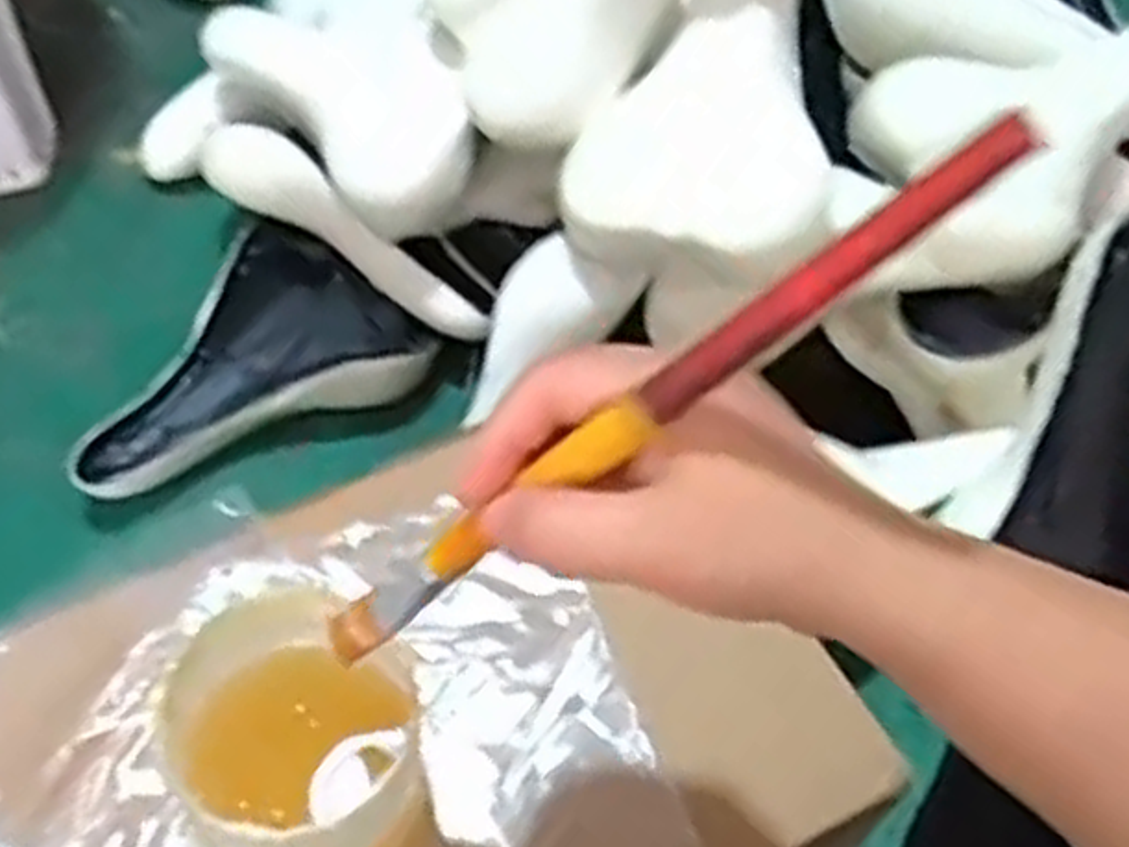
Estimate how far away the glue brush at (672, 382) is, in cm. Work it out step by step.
Edges: (334, 644), (1033, 125)
Real size across the line of sight ≈ 24.4 cm
Size in the image = √((1033 - 334)² + (644 - 125)²) = 871 px
Focal length ≈ 1330 px
Distance from the camera = focal length × real size / size in the image = 1330 × 24.4 / 871 = 37.3 cm
